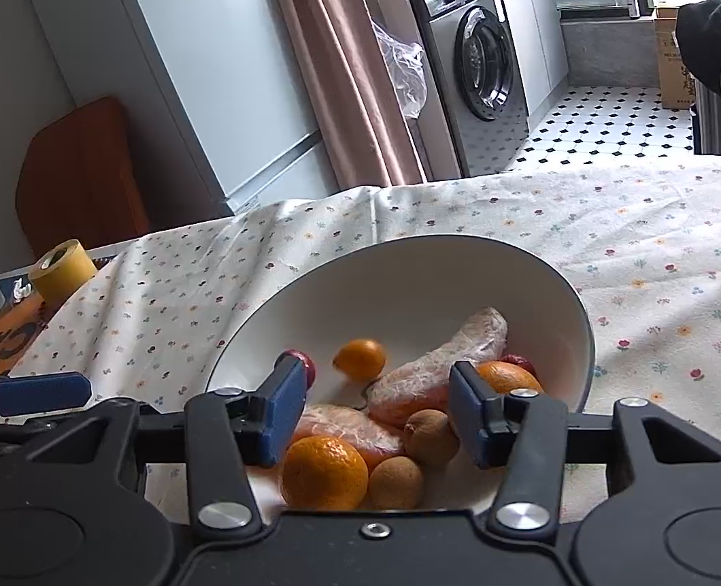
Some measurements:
(1) is pixel (x=459, y=239) closer than 520 mm to the camera
(Y/N)
Solution: Y
(2) camera to pixel (x=602, y=291) longer than camera to pixel (x=10, y=205)? (Y/N)
Solution: N
(3) distance camera pixel (x=230, y=184)
Solution: The estimated depth of pixel (x=230, y=184) from the camera is 1057 mm.
